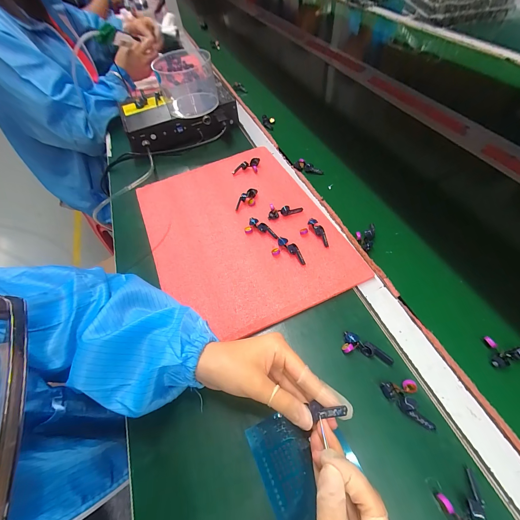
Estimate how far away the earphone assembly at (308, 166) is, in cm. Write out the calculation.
Opposite edges: (297, 160), (322, 175)
Real size: about 5.4 cm
Size in pixels = sqrt((322 - 297)^2 + (175 - 160)^2) = 29 px
Focal length: about 260 px
Distance from the camera = focal length * real size / size in pixels = 260 * 5.4 / 29 = 48.4 cm
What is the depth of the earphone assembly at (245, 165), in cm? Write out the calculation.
Opposite edges: (232, 172), (257, 170)
Real size: about 4.7 cm
Size in pixels = sqrt((257 - 232)^2 + (172 - 170)^2) = 25 px
Distance from the camera = focal length * real size / size in pixels = 260 * 4.7 / 25 = 48.9 cm
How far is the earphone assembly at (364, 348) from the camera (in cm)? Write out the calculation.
Opposite edges: (341, 346), (393, 360)
Real size: about 5.9 cm
Size in pixels = sqrt((393 - 341)^2 + (360 - 346)^2) = 54 px
Distance from the camera = focal length * real size / size in pixels = 260 * 5.9 / 54 = 28.4 cm
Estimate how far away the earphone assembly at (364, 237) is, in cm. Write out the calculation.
Opposite edges: (368, 225), (368, 253)
Real size: about 4.0 cm
Size in pixels = 253 - 225 = 28 px
Distance from the camera = focal length * real size / size in pixels = 260 * 4.0 / 28 = 37.1 cm
